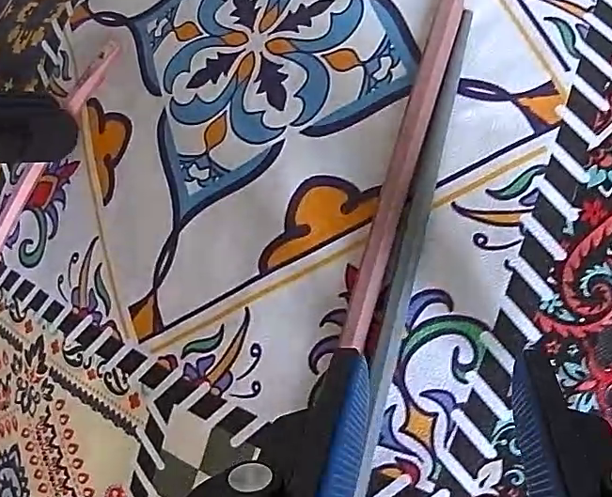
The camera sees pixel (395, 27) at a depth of 16cm.
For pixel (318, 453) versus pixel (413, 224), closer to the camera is pixel (318, 453).
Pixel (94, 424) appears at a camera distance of 18cm.
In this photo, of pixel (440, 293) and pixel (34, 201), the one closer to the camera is pixel (440, 293).
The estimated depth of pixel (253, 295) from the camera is 16cm.
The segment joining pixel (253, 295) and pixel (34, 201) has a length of 11cm.
